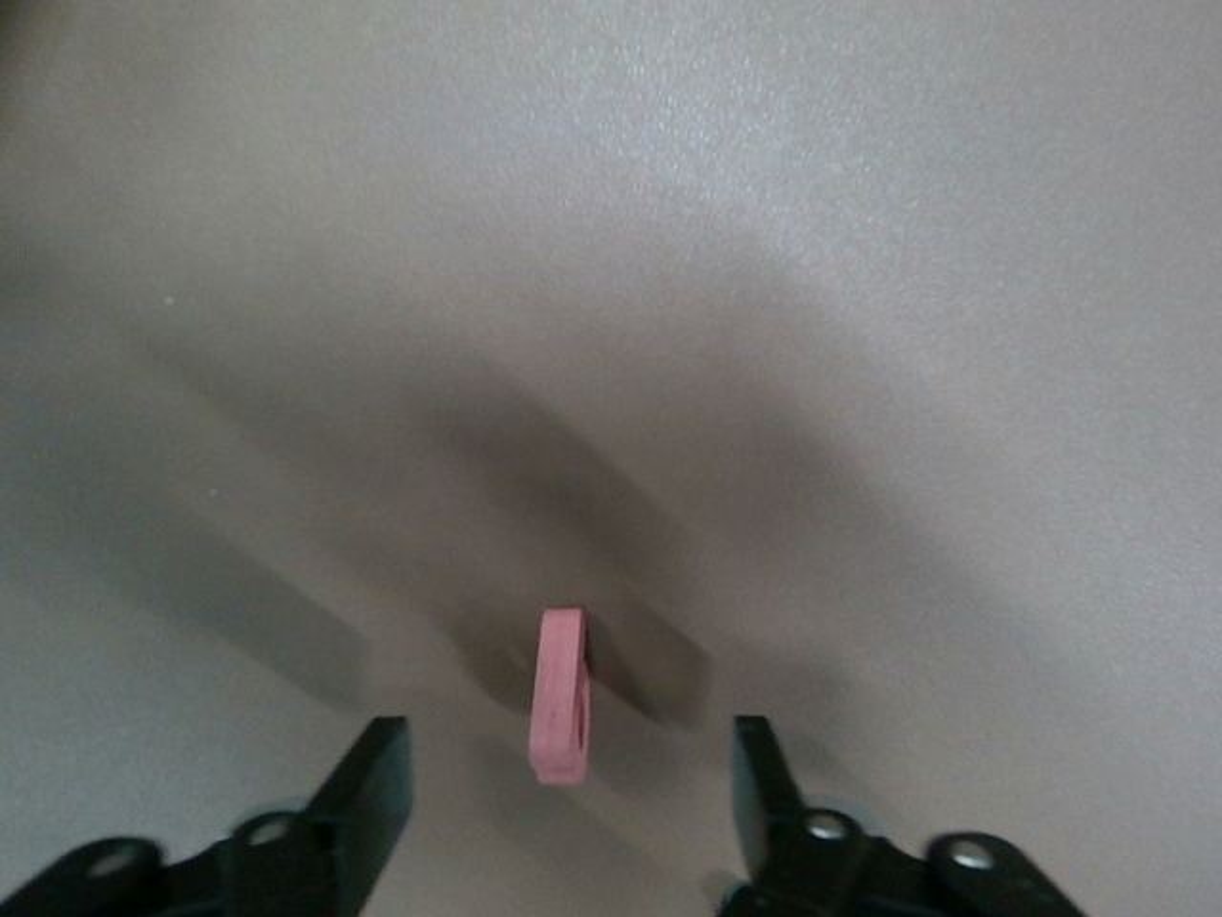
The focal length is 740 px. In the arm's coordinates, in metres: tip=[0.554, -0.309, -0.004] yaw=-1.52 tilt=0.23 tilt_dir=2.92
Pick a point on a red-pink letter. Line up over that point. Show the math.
Red-pink letter: pixel (562, 698)
Where the gripper would land: (570, 746)
Offset right in the image ≈ 0.001 m
Offset up in the image ≈ 0.023 m
Image right, in the arm's axes = (cos(yaw), sin(yaw)) = (cos(-1.52), sin(-1.52)) = (0.051, -0.999)
Image up, in the arm's axes = (-sin(yaw), cos(yaw)) = (0.999, 0.051)
Move = offset right * image right + offset up * image up = 0.001 * (0.051, -0.999) + 0.023 * (0.999, 0.051) = (0.023, 0.000) m
Target = tip + move = (0.554, -0.309) + (0.023, 0.000) = (0.577, -0.309) m
Length of the move = sqrt(0.023^2 + 0.000^2) = 0.023 m
Already lined up (within 0.02 m)? 0.023 >= 0.02, so no
